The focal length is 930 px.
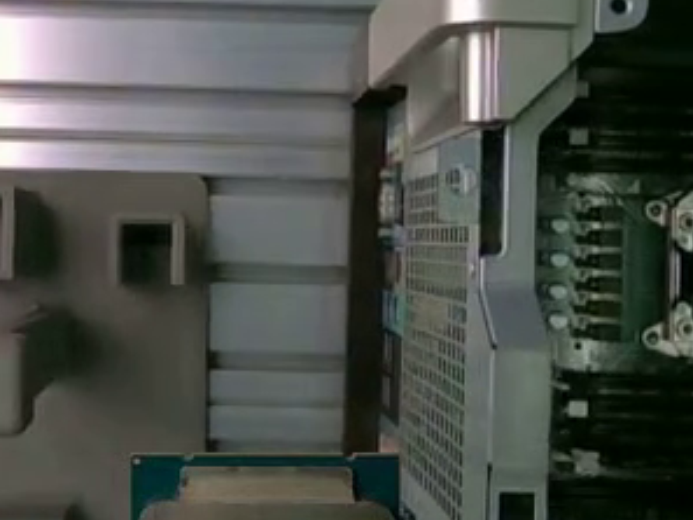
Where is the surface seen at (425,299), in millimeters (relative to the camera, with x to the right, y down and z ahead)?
(27, 14, 339)

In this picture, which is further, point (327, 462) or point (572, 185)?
point (572, 185)

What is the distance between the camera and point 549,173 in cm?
41.9

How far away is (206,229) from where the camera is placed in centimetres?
41.3

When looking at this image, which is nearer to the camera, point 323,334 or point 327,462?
point 327,462

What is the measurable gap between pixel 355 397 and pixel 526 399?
0.156 meters

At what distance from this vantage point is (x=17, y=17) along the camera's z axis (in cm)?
40.2

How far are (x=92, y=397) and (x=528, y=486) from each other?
0.702ft

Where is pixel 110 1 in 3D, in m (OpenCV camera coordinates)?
(-0.107, -0.118, 0.409)

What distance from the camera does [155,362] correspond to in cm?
40.9

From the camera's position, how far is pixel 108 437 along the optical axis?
405 mm

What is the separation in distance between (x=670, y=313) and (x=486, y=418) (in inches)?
7.53

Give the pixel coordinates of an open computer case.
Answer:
(472, 24)

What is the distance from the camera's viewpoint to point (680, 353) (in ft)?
1.409

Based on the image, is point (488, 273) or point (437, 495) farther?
point (437, 495)

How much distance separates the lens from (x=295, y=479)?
0.162 meters

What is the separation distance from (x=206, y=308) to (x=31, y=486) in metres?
0.111

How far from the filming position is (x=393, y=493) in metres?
0.169
